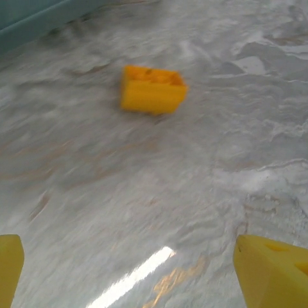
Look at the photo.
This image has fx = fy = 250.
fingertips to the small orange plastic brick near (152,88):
12.9 cm
